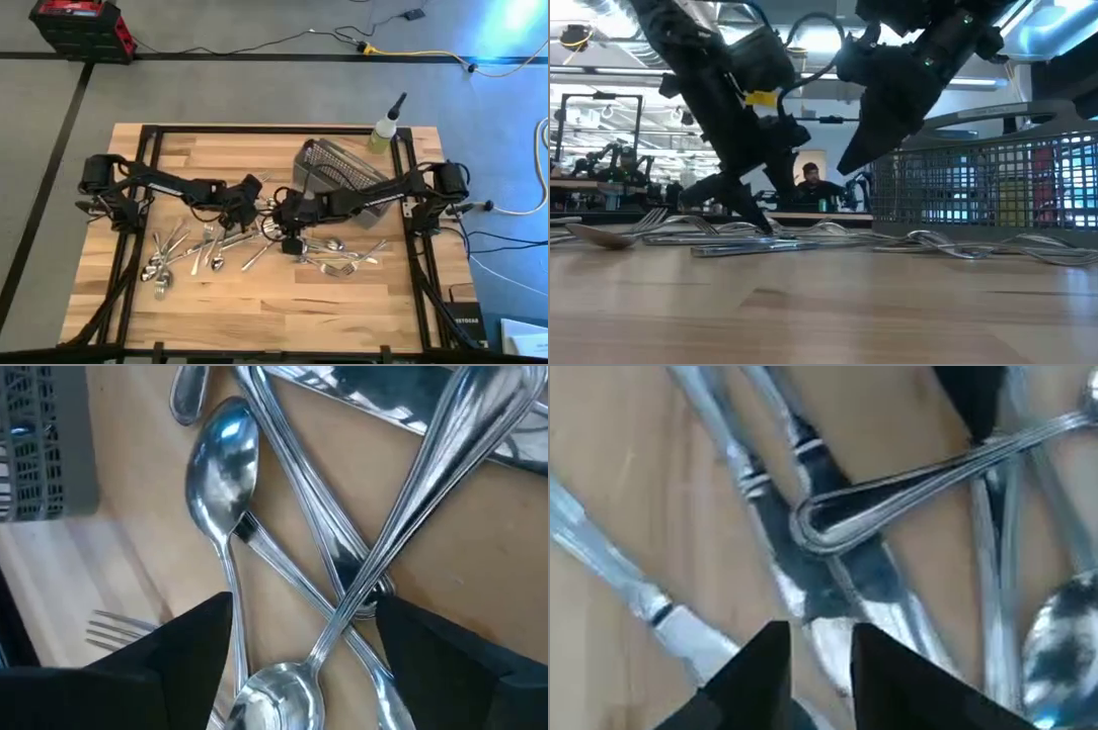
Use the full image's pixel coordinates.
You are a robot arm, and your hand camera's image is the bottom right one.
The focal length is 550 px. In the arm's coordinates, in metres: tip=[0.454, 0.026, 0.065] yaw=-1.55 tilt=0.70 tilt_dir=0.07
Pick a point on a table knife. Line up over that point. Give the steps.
Table knife: pixel (571, 547)
Going straight down, the gripper lands at: (815, 684)
Gap right in the picture ≈ -0.085 m
Gap up in the picture ≈ 0.047 m
Picture right, in the arm's axes = (cos(yaw), sin(yaw)) = (cos(-1.55), sin(-1.55)) = (0.021, -1.000)
Picture up, in the arm's axes = (-sin(yaw), cos(yaw)) = (1.000, 0.021)
Move = gap right × picture right + gap up × picture up = -0.085 × (0.021, -1.000) + 0.047 × (1.000, 0.021) = (0.045, 0.086) m
New position = tip + move = (0.454, 0.026) + (0.045, 0.086) = (0.499, 0.112) m
Distance to move = √(0.045² + 0.086²) = 0.097 m
Lined up to begin with (within 0.02 m)? 0.097 ≥ 0.02, so no
